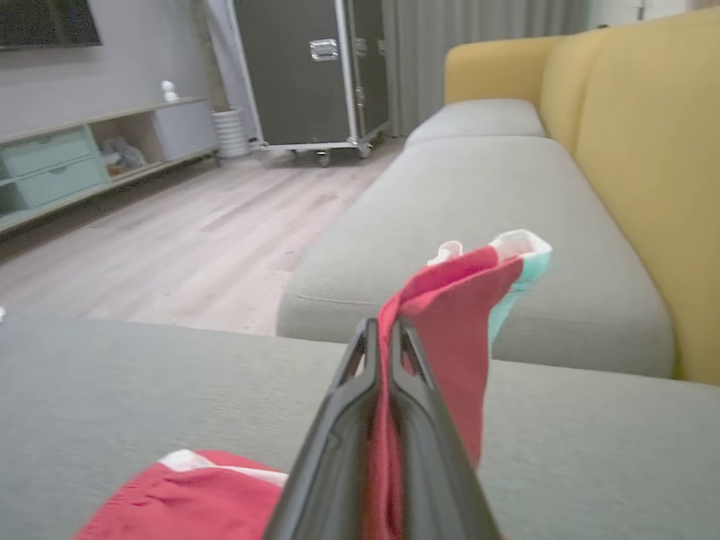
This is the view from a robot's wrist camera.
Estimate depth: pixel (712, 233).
1.4 ft
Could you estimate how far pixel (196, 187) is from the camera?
8.4 ft
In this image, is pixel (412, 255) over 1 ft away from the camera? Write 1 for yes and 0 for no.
1
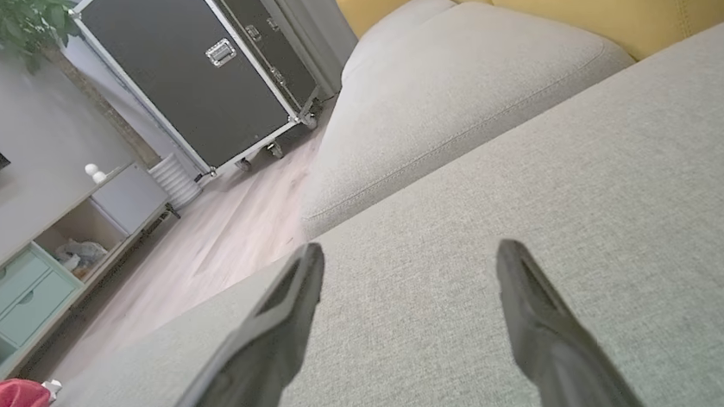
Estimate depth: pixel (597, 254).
0.7 ft
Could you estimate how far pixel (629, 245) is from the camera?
0.7 ft
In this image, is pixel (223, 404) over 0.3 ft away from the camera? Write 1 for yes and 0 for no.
0
